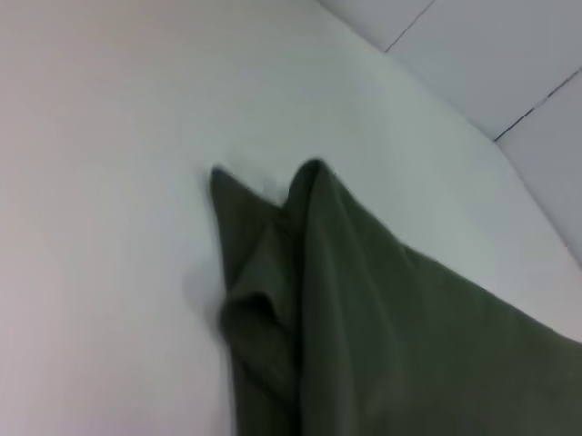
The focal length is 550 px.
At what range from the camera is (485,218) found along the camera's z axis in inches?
30.82

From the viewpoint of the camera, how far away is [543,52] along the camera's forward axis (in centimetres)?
112.2

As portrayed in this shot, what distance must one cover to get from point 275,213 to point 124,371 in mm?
183

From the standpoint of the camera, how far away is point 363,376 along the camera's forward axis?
318 mm

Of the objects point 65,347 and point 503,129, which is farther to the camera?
point 503,129

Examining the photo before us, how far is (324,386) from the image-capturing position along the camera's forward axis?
0.285 m

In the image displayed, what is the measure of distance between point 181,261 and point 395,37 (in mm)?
865

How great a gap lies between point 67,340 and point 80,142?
12.7 centimetres

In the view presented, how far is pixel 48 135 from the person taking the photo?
293mm

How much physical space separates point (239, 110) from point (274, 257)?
0.587ft

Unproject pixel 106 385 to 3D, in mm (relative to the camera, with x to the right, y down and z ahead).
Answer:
(-70, 65, 221)

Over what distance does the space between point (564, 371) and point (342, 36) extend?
0.616 m

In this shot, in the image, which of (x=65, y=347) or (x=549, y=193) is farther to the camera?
(x=549, y=193)

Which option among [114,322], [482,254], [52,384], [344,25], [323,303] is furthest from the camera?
[344,25]

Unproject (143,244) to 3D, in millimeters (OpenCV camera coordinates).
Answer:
(-73, 12, 286)

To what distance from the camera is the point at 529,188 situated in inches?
45.92

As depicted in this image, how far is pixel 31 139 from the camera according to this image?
0.283 meters

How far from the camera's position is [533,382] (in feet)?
1.649

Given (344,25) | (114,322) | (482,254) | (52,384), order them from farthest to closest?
(344,25)
(482,254)
(114,322)
(52,384)

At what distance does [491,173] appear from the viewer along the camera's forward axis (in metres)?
1.029

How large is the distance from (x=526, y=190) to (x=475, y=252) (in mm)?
578

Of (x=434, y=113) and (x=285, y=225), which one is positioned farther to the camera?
(x=434, y=113)

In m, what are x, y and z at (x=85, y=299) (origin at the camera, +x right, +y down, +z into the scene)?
(-0.086, 0.033, 0.240)
